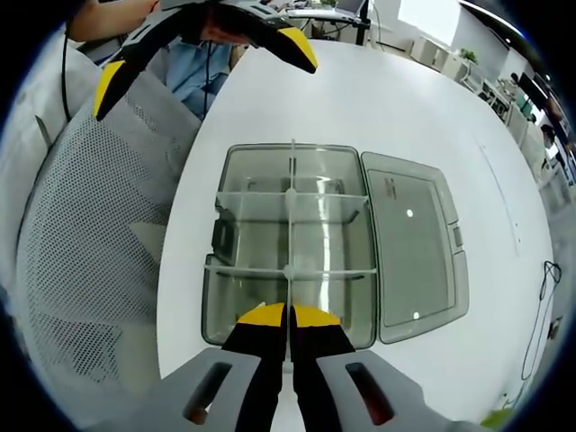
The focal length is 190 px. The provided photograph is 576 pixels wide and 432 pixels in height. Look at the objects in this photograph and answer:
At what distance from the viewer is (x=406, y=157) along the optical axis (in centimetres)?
21.0

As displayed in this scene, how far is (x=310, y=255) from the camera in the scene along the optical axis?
0.540 ft

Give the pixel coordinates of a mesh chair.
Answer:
(91, 225)

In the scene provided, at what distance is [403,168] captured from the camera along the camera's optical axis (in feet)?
0.541

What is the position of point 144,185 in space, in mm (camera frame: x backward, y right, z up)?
(-180, -176, 42)

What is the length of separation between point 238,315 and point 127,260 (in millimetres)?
138

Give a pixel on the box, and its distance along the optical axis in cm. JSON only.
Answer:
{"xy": [211, 310], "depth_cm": 11.0}

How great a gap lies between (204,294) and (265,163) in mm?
125

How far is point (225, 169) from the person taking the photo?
5.83 inches

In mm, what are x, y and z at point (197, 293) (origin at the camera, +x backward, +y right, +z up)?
(-152, -84, -68)

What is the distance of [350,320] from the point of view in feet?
0.458

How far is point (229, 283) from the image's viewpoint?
15.5 centimetres

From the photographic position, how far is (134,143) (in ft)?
0.527

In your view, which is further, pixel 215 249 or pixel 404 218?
pixel 404 218

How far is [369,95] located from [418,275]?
305 millimetres

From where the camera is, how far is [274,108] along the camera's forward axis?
0.247 m

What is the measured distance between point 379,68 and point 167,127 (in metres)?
0.497

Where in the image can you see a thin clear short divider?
(291, 292)

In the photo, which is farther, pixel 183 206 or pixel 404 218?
pixel 183 206
